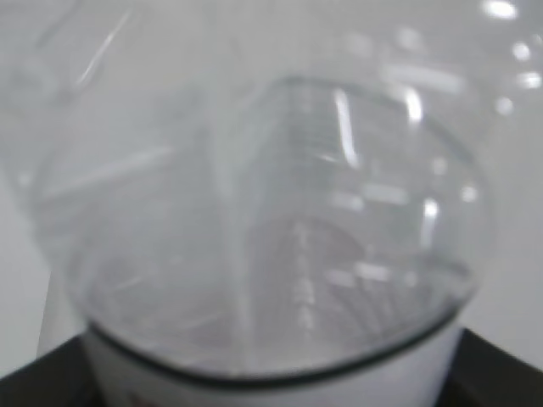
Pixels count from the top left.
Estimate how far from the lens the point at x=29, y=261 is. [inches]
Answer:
Roughly 15.3 inches.
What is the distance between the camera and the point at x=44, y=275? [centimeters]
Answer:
It's about 41.0 centimeters away.
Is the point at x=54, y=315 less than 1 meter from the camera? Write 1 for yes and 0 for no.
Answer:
1
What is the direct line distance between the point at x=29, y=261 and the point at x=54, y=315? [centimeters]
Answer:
My estimate is 5.8 centimeters.
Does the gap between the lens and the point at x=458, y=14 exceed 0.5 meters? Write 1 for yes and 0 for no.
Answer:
0
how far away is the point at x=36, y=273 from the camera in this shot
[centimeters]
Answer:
About 39.9 centimeters.
